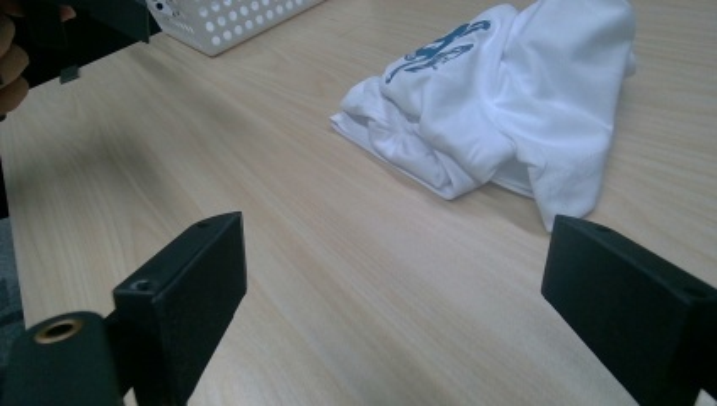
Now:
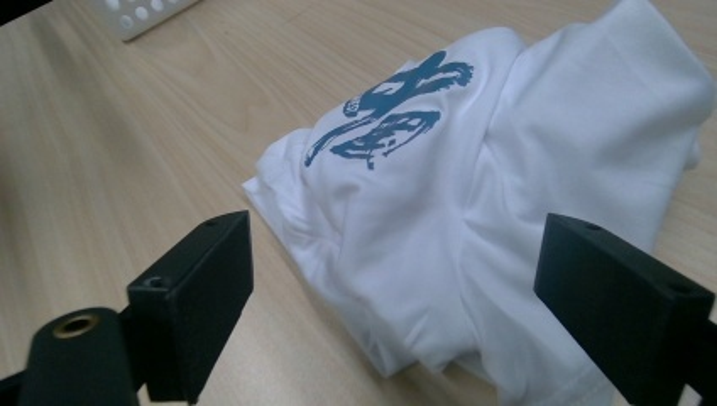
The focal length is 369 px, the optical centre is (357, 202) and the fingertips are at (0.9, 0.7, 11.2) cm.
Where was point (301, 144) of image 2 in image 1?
[376, 82]
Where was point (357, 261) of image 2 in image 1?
[433, 115]
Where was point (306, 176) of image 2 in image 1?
[387, 90]
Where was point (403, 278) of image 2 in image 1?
[463, 123]
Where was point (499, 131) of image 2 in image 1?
[511, 49]
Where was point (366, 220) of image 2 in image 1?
[437, 93]
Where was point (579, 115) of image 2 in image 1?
[558, 32]
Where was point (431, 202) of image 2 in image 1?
[472, 94]
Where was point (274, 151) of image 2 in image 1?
[355, 90]
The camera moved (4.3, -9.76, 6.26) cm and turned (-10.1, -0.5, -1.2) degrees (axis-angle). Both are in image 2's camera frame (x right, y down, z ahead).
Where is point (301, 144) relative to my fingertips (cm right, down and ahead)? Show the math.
Match in image 1: (376, 82)
Lens distortion: small
With the camera's turn undone = (376, 82) rotated by (10.1, 0.5, 1.2) degrees = (384, 5)
Disparity in y = 5 - 144 = -139 px
Pixels from centre = 5 - 202 = -197 px
Depth = (focal length * move down - pixels from centre * move ahead) / disparity = (369 * (-9.76) - (-197) * 6.26) / (-139) = (-3601.44 - (-1233.22)) / (-139) = -2368.22 / (-139) = 17.0 cm
Right of the camera = (x - centre x) * depth / focal length = (301 - 357) * 17.0 / 369 = -2.6 cm
Down from the camera = (y - centre y) * depth / focal length = (144 - 202) * 17.0 / 369 = -2.7 cm
Offset = (right, down, depth) - fingertips = (-2.6, -2.7, 17.0) - (0.9, 0.7, 11.2) = (-3.5, -3.4, 5.8) cm
If I closed now, would that point be between the fingertips? no
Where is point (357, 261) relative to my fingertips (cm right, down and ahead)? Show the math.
Match in image 1: (433, 115)
Lens distortion: small
With the camera's turn undone = (433, 115) rotated by (10.1, 0.5, 1.2) degrees = (444, 44)
Disparity in y = 44 - 261 = -217 px
Pixels from centre = 44 - 202 = -158 px
Depth = (focal length * move down - pixels from centre * move ahead) / disparity = (369 * (-9.76) - (-158) * 6.26) / (-217) = (-3601.44 - (-989.08)) / (-217) = -2612.36 / (-217) = 12.0 cm
Right of the camera = (x - centre x) * depth / focal length = (357 - 357) * 12.0 / 369 = 0.0 cm
Down from the camera = (y - centre y) * depth / focal length = (261 - 202) * 12.0 / 369 = 1.9 cm
Offset = (right, down, depth) - fingertips = (0.0, 1.9, 12.0) - (0.9, 0.7, 11.2) = (-0.9, 1.2, 0.8) cm
If I closed now, would that point be between the fingertips? maybe
